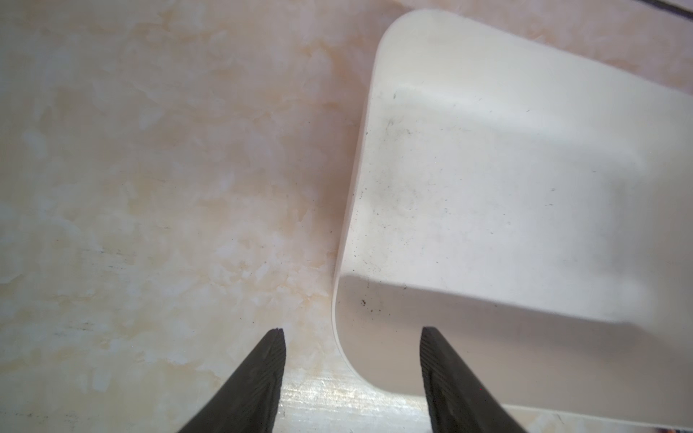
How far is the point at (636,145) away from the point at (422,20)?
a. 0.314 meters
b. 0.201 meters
a. 0.314 meters
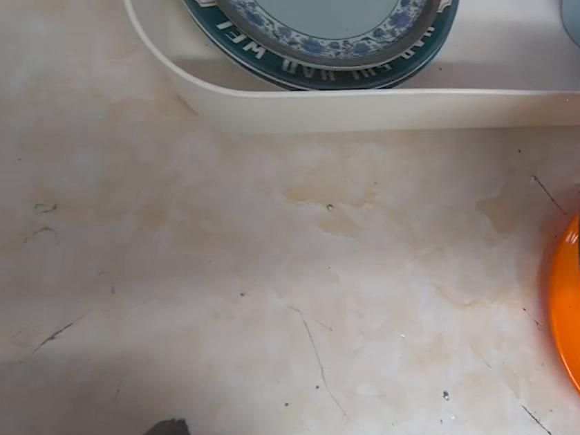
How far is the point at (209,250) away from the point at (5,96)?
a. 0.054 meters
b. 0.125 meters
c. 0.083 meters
b. 0.125 meters
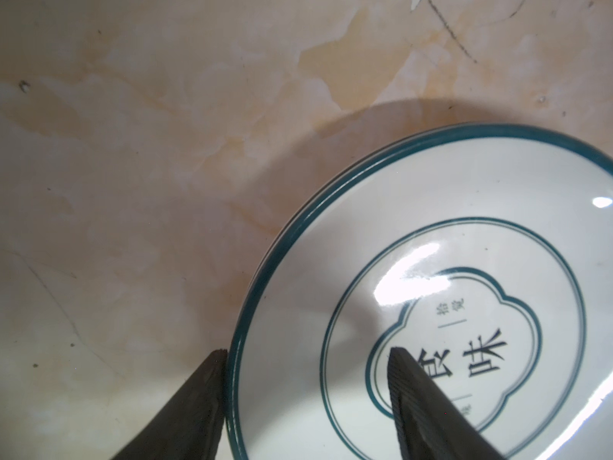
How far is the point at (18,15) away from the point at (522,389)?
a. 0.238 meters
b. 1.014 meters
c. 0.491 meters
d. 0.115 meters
a. 0.238 meters
